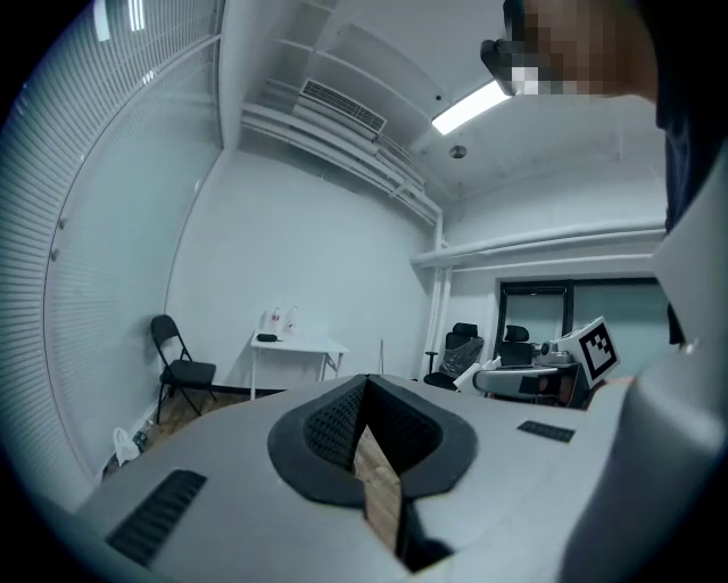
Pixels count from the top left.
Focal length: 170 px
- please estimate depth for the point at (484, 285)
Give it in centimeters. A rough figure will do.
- 207 cm.
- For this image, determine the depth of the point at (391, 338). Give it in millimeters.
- 2439 mm.
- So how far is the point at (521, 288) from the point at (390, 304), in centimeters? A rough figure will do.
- 184 cm.
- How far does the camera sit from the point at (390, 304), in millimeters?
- 2438 mm.
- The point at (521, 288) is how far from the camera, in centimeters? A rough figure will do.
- 183 cm.
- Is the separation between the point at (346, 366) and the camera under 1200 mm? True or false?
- False.
